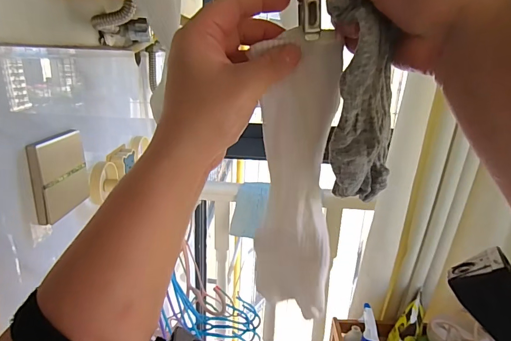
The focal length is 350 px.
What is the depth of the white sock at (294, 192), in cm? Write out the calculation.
Endpoints: (302, 33), (302, 314)
Physical size: about 22.9 cm
Size in pixels = 314 - 33 = 281 px
Depth = focal length * physical size / size in pixels = 350 * 22.9 / 281 = 28.5 cm
